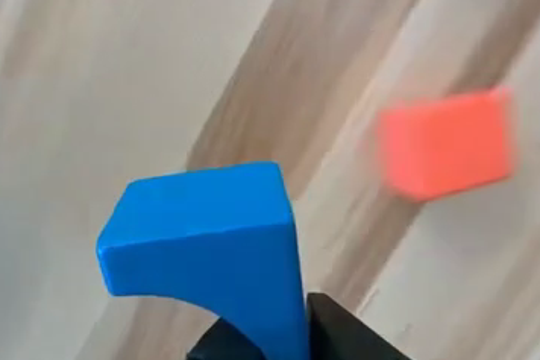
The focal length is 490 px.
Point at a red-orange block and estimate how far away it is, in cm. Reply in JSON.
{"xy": [445, 137], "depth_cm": 15.7}
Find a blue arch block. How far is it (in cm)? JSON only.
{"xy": [196, 243], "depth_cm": 7.3}
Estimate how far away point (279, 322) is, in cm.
7.8
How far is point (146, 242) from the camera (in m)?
0.073
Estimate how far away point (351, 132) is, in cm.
18.4
